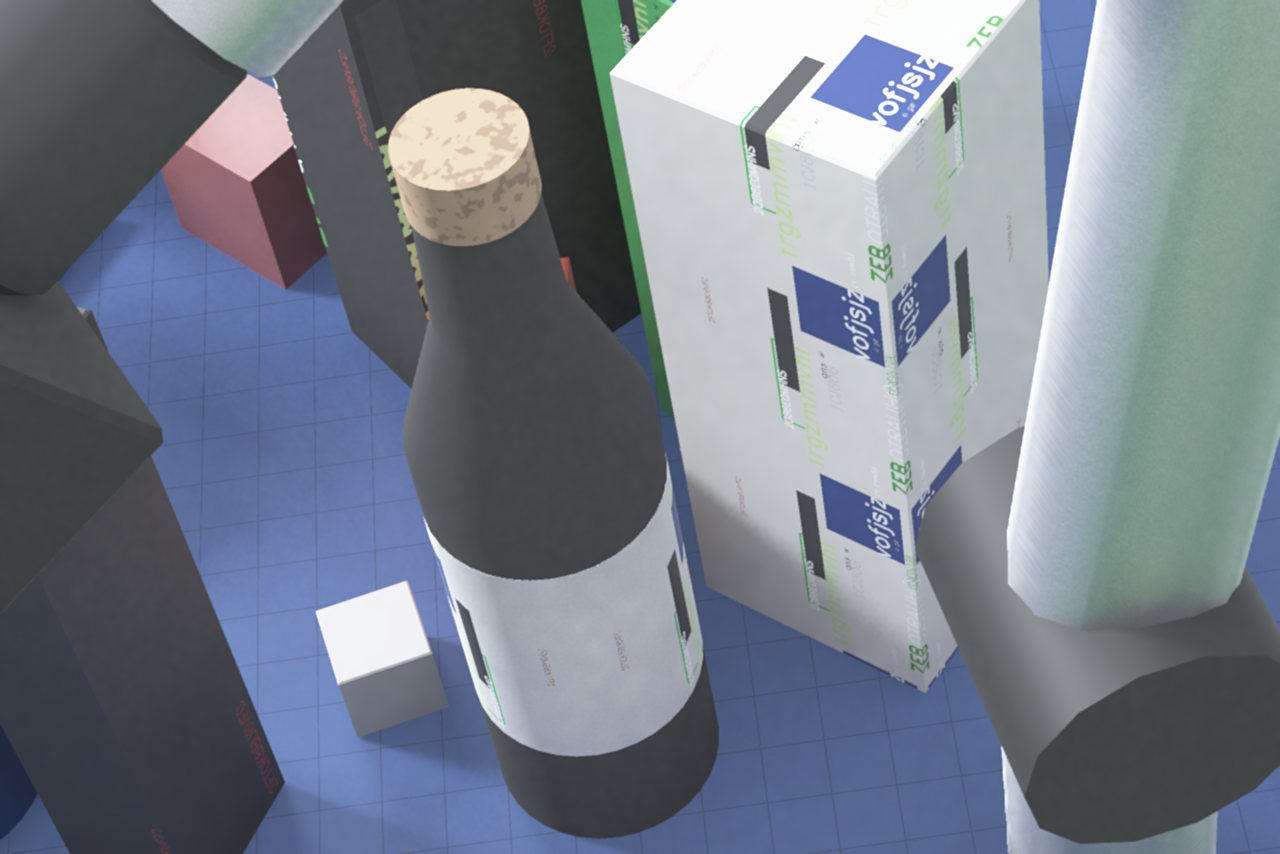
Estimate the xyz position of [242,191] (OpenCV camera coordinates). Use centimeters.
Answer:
(-12.0, -7.1, 88.7)

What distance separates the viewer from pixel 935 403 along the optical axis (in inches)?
28.14

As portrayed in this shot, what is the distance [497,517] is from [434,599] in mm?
167

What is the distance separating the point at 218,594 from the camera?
2.763 ft

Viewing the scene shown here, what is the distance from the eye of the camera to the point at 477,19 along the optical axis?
770 mm

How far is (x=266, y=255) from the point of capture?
0.908 meters

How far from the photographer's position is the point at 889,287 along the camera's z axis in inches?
26.19

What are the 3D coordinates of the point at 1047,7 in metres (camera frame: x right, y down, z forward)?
(0.132, -0.136, 0.952)

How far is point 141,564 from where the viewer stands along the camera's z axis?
697 millimetres

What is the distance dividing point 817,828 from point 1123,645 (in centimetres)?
23.0

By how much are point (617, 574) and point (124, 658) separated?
120 millimetres

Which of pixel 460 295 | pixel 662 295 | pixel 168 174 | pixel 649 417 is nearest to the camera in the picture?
pixel 460 295

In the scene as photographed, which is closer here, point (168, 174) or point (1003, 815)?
point (1003, 815)

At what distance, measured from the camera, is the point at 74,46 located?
0.436 metres

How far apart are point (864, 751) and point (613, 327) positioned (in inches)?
6.70

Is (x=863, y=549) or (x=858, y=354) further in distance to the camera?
(x=863, y=549)

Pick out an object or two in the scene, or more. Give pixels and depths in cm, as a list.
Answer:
- box [839,286]: 67.5 cm

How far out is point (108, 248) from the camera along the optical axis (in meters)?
0.938
